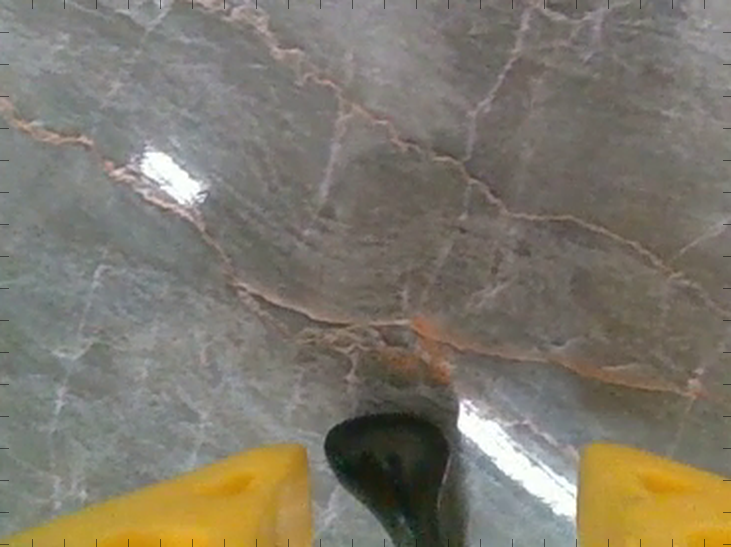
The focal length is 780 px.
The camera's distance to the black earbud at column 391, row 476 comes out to 9.9cm.
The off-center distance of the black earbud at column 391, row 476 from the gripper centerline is 0.7cm to the left.
